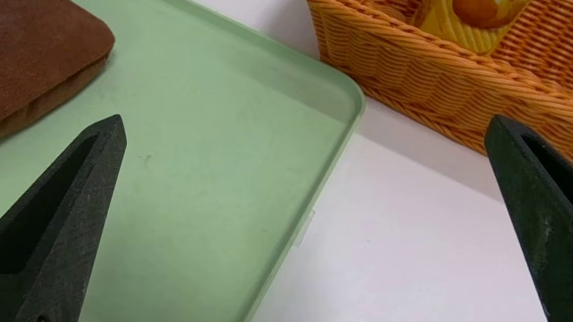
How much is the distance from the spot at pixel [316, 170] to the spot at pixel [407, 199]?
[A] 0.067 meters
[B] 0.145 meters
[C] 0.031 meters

A

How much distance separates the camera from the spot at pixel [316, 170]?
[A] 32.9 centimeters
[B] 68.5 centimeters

A

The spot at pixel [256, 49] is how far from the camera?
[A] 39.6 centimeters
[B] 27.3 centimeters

A

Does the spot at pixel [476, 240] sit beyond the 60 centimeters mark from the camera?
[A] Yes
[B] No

B

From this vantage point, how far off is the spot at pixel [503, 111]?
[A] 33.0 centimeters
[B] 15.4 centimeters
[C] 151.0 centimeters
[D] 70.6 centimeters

A

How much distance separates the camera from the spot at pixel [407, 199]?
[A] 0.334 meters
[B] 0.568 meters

A

